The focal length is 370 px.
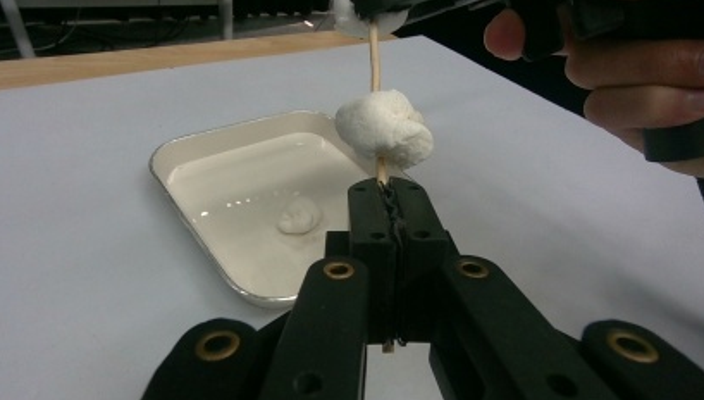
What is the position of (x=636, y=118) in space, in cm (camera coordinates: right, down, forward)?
(11.3, -3.3, 14.9)

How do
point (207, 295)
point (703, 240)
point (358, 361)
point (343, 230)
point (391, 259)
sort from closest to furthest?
point (358, 361)
point (391, 259)
point (207, 295)
point (343, 230)
point (703, 240)

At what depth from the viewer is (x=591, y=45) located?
0.512ft

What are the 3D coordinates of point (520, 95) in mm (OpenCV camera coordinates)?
(219, -135, 485)

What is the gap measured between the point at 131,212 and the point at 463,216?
22.8 cm

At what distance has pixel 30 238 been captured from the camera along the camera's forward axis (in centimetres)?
20.0

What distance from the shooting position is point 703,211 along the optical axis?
360mm

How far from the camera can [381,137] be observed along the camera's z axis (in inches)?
4.90

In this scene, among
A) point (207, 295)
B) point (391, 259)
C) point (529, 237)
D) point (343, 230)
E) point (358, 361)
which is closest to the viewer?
point (358, 361)

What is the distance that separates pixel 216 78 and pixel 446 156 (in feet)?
0.778

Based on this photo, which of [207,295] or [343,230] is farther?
[343,230]

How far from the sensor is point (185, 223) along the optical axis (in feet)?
0.677

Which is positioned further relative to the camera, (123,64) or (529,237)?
(123,64)

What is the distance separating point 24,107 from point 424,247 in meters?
0.340

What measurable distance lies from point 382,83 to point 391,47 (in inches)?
4.98

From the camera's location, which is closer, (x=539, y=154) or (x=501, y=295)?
(x=501, y=295)

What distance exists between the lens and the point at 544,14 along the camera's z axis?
160 mm

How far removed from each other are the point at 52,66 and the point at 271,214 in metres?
0.302

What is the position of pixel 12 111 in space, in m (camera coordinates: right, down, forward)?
(-0.253, -0.066, 0.274)

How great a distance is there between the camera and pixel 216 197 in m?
0.246

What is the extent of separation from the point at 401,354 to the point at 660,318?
18.5 centimetres

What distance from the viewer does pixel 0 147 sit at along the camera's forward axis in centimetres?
24.5

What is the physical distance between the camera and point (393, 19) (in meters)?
0.131
